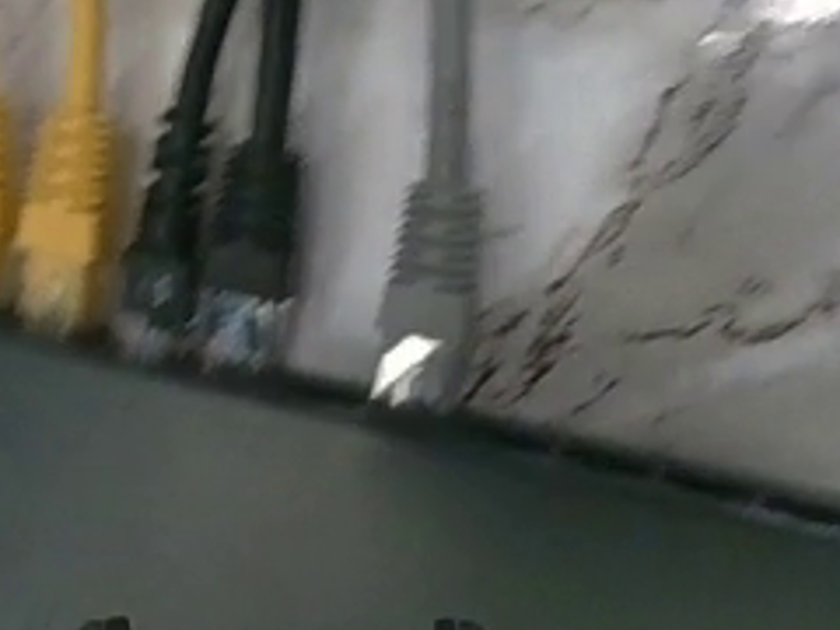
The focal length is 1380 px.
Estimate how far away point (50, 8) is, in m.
0.221
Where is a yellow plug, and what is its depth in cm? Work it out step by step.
Location: (64, 236)
Opposite edges: (68, 110), (68, 334)
Span in the image = 334 − 110 = 224 px
Actual span ≈ 3.4 cm
Depth = focal length × actual span / span in the image = 1380 × 3.4 / 224 = 20.9 cm
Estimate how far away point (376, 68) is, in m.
0.208
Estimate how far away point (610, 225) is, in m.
0.204
